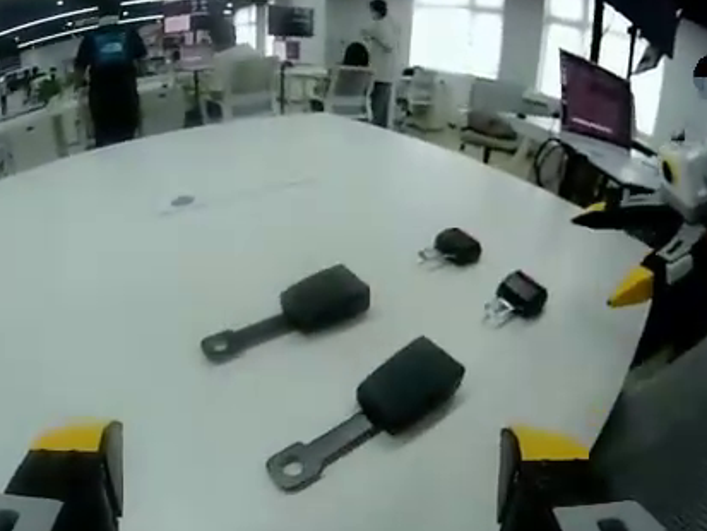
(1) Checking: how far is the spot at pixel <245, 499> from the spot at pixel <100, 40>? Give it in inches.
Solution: 127.4 inches
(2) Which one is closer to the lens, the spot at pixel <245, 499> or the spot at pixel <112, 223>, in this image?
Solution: the spot at pixel <245, 499>
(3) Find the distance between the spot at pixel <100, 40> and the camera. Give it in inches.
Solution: 76.4 inches
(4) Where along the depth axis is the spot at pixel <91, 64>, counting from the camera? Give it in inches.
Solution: 78.0 inches
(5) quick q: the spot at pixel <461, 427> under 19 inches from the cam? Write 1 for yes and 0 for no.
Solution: 1
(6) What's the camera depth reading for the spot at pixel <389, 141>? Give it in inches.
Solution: 39.0 inches
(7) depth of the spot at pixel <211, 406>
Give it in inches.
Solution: 9.3 inches
